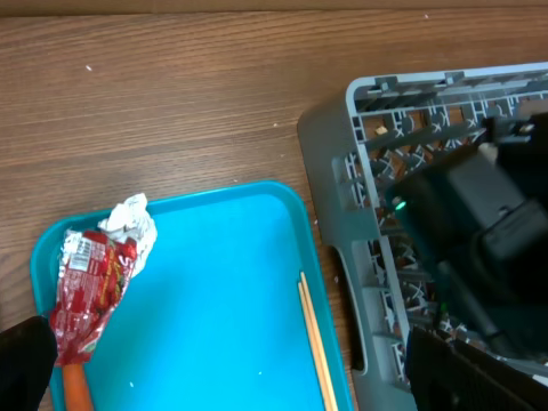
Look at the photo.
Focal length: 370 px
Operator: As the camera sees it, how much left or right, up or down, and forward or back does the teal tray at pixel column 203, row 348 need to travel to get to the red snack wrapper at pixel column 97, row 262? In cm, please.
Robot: left by 9.9 cm, up by 10.2 cm and back by 4.7 cm
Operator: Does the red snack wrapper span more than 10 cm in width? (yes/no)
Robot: no
